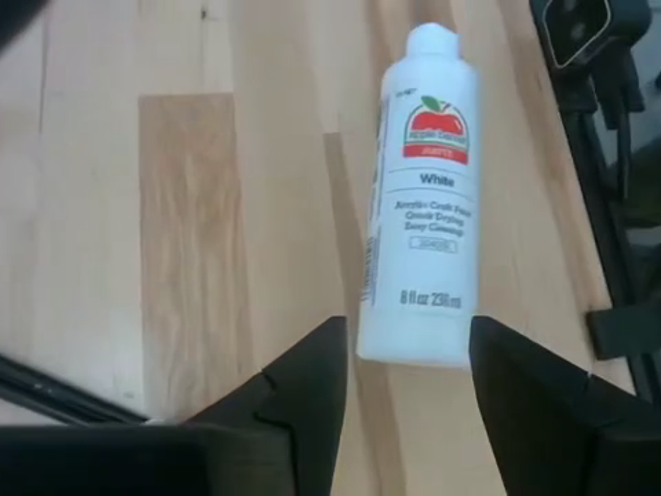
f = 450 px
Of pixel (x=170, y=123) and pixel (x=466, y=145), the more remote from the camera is pixel (x=170, y=123).
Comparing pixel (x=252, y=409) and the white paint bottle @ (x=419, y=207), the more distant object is the white paint bottle @ (x=419, y=207).
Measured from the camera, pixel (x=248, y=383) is 0.071 m away.
